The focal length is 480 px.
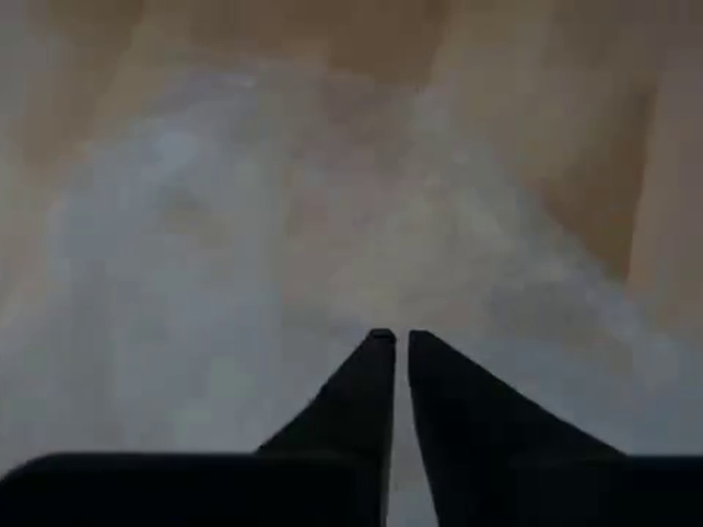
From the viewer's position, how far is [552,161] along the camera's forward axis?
0.173 metres

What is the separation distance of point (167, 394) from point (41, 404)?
0.045 meters

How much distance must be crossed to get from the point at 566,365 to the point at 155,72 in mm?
195

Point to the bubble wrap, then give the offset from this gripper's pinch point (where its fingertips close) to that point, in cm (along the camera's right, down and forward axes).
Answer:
(387, 316), offset (0.1, -0.2, 5.3)

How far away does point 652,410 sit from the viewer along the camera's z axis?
147mm

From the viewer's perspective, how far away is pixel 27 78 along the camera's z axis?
0.669 ft

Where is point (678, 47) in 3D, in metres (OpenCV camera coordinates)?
(0.127, -0.084, 0.182)

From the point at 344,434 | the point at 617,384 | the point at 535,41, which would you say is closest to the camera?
the point at 344,434

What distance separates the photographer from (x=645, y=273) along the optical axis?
15.9 centimetres

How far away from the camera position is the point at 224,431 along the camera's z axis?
0.155 meters

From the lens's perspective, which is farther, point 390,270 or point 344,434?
point 390,270

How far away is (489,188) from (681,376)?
0.287 ft

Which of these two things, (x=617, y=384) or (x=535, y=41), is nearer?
(x=617, y=384)

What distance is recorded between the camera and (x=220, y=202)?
0.179 meters

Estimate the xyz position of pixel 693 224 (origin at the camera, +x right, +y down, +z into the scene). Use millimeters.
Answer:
(118, -13, 162)

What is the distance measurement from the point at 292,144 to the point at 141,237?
0.067m

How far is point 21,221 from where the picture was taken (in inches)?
7.24

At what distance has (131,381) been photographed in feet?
0.533
